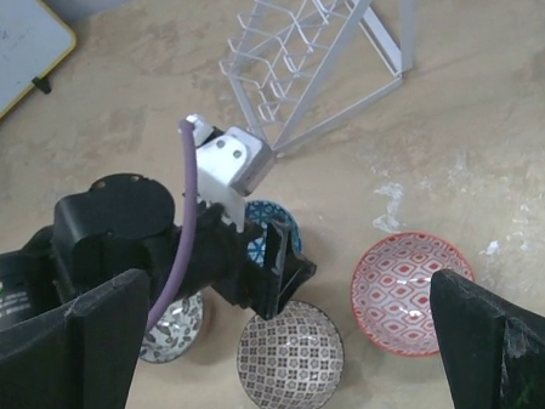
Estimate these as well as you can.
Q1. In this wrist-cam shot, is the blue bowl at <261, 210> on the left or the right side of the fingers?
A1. The blue bowl at <261, 210>? left.

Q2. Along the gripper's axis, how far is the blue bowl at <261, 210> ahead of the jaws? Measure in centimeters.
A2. About 27.9 centimeters.

